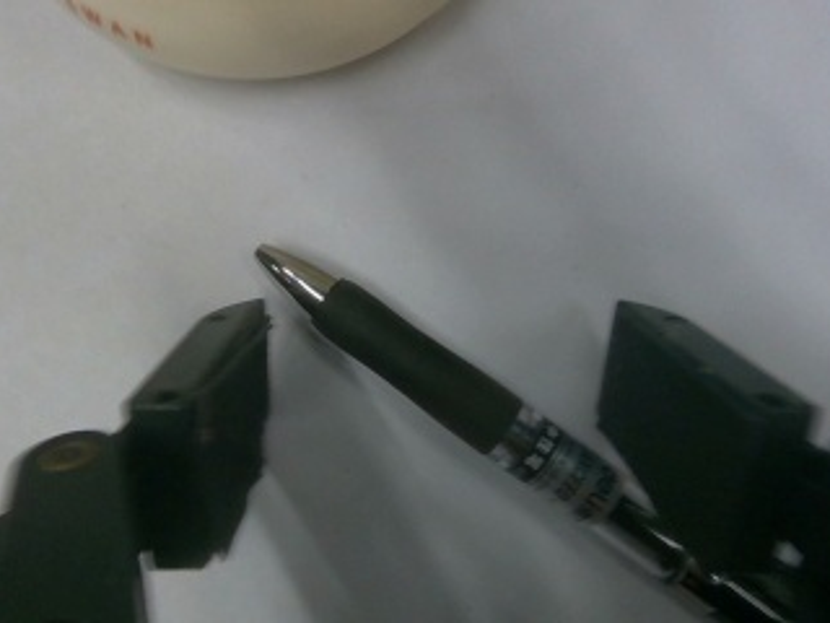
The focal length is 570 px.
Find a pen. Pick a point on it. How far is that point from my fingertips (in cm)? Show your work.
Where the fingertips would meet: pixel (424, 343), depth ≈ 11.2 cm
Pen: pixel (455, 393), depth ≈ 9.7 cm
Forward = object depth - fingertip depth = 9.7 - 11.2 = -1.5 cm
Right of the fingertips ≈ 0.4 cm
Down from the fingertips ≈ 0.8 cm
Straight-line distance = √(forward² + right² + down²) = √((-1.5)² + 0.4² + 0.8²) = 1.7 cm
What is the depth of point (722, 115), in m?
0.11
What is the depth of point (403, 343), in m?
0.10
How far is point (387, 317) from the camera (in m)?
0.10
